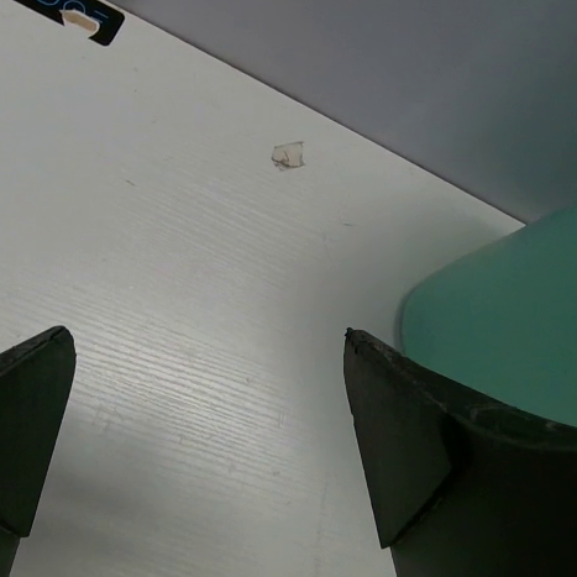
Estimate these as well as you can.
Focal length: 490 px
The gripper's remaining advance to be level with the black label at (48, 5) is 28.7 cm.
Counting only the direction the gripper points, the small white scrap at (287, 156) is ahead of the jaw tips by 22.6 cm.
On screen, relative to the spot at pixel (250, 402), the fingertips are higher.
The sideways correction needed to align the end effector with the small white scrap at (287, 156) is 5.1 cm right.
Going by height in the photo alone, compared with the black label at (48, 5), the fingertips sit lower.
